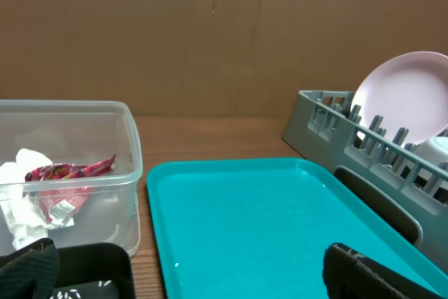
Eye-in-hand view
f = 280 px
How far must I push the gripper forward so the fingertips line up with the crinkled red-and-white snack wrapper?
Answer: 4.8 inches
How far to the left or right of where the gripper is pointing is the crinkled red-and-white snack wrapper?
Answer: left 4.3 inches
